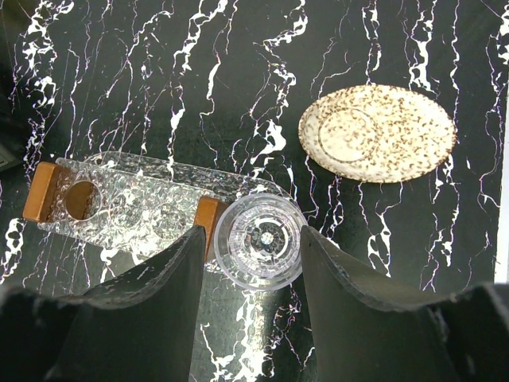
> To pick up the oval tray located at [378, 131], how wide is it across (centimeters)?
11.7 cm
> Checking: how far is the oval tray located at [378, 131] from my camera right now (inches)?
14.1 in
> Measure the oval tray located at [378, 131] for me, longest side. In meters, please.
0.177 m
